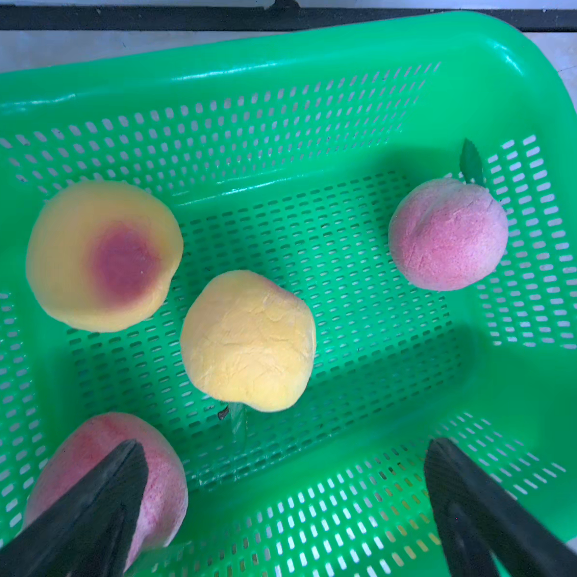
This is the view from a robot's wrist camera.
lateral move to align with the green basket at (x=266, y=55): 0.7 cm to the left
TCP to the green basket at (x=266, y=55) along tool axis: 10.8 cm
TCP vertical move in camera frame for the green basket at (x=266, y=55): Up
